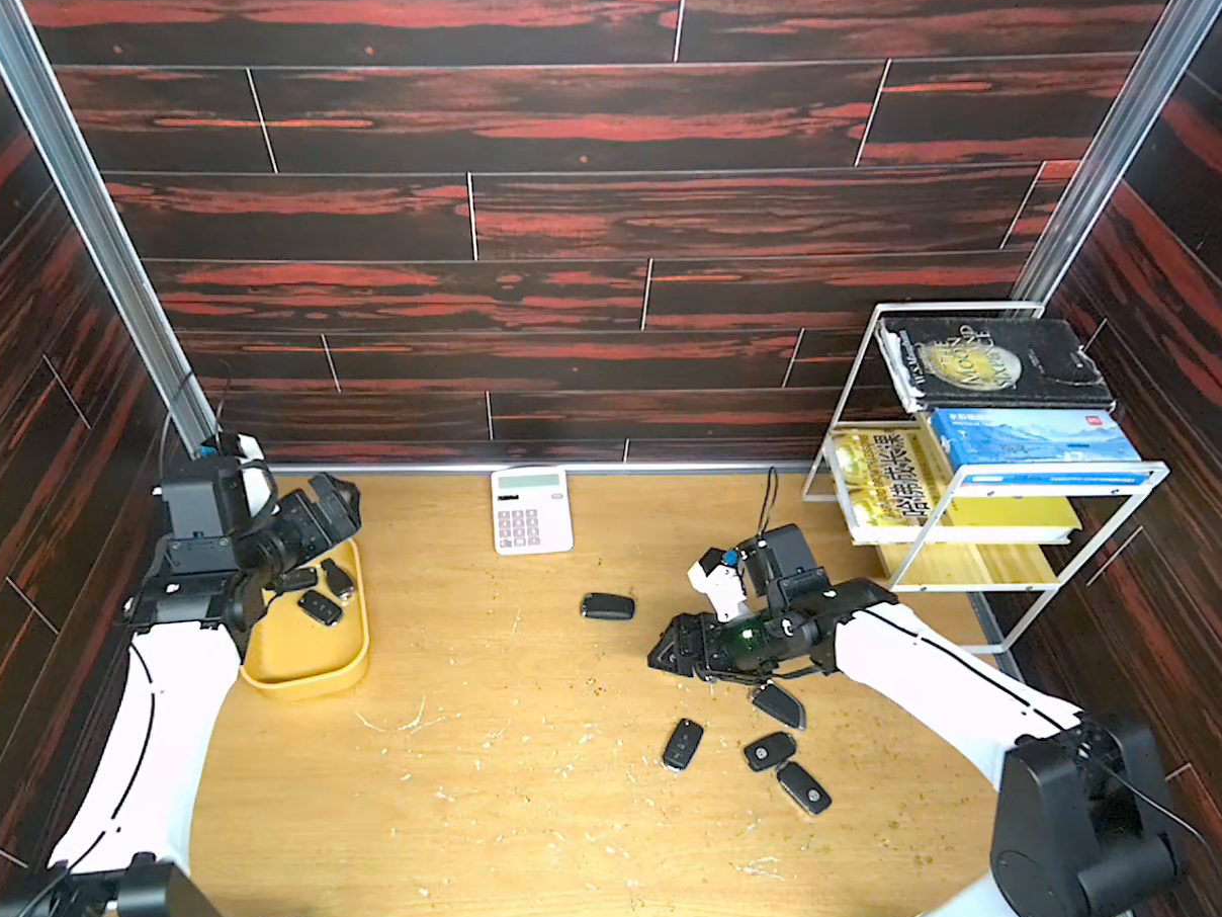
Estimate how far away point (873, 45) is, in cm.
77.3
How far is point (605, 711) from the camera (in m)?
0.967
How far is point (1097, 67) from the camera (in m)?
0.800
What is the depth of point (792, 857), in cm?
85.2
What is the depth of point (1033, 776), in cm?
44.4
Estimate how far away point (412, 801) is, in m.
0.895
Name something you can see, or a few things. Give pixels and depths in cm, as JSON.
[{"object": "black car key", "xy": [763, 753], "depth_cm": 91.1}, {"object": "black flip car key", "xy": [313, 605], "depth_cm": 104.4}, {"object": "black car key", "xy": [815, 800], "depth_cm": 87.7}, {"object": "yellow book", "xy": [897, 478], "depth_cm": 95.8}, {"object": "black book gold emblem", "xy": [938, 362], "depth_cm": 85.4}, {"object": "blue book", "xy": [986, 445], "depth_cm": 77.0}]
